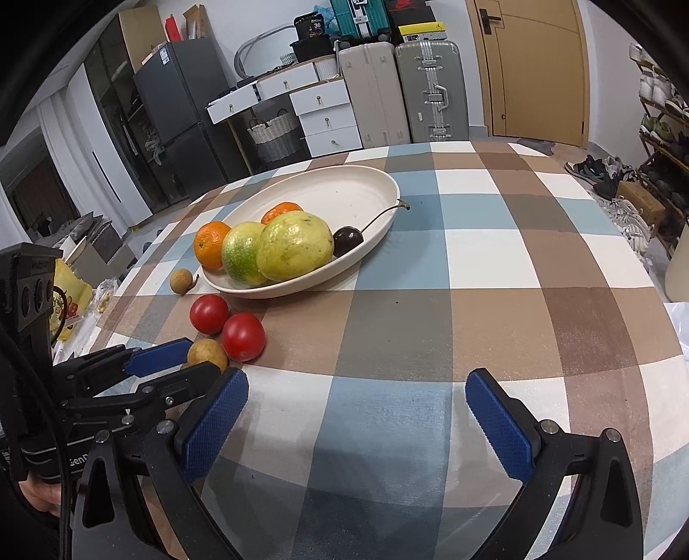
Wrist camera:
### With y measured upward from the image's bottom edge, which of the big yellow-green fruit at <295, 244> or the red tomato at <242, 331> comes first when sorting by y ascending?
The red tomato.

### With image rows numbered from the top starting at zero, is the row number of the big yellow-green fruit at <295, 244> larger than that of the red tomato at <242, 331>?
No.

